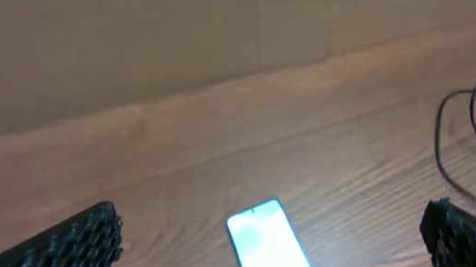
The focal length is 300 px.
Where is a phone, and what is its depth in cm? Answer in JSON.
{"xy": [270, 254], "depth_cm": 35.7}
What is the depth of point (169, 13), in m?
0.47
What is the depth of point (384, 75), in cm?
56.9
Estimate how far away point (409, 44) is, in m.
0.63
